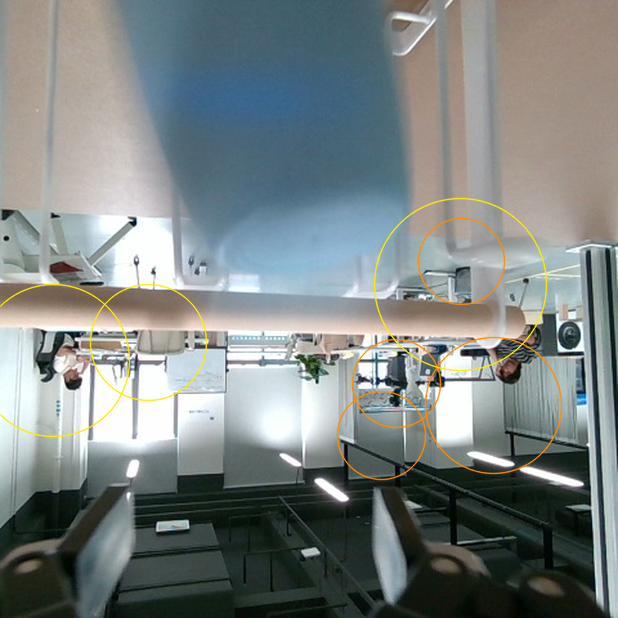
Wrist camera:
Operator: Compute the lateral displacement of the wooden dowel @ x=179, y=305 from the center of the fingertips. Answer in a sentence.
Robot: In the left-right direction, the wooden dowel @ x=179, y=305 is displaced from the claw by 23 mm left.
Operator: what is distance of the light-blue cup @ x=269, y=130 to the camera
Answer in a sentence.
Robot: The camera sees the light-blue cup @ x=269, y=130 at a depth of 112 mm.
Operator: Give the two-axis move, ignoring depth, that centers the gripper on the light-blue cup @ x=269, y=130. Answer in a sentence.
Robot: Before approaching the light-blue cup @ x=269, y=130, the arm must first move 7 mm right and 108 mm up.
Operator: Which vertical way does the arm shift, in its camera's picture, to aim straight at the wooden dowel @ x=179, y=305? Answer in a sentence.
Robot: In the camera picture, the jaws need to travel toward the wooden dowel @ x=179, y=305 by going up.
